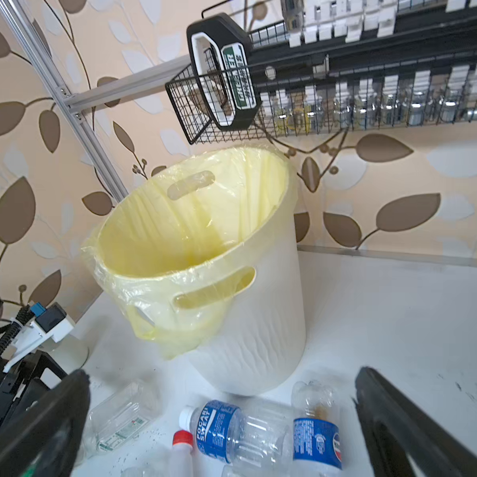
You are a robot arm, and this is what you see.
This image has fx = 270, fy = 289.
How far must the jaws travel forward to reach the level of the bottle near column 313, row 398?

Approx. 165 millimeters.

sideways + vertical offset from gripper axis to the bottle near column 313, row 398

Move the gripper 122 millimeters right and 253 millimeters down.

